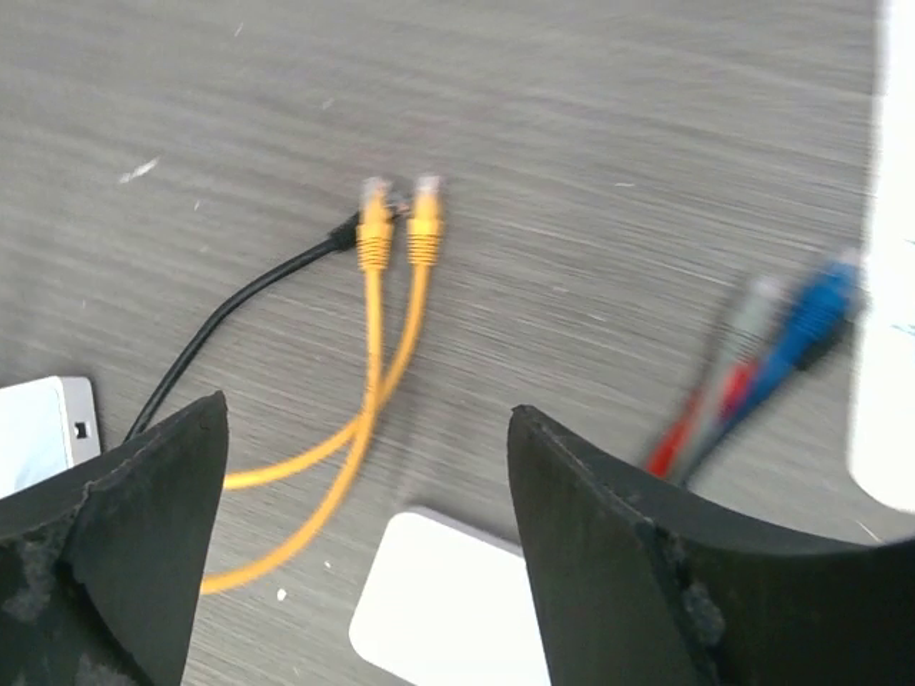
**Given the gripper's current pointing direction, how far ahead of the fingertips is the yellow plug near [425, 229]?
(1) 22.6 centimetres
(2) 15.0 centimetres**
(2) 15.0 centimetres

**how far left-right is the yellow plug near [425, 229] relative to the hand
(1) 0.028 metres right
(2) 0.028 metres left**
(1) 0.028 metres right

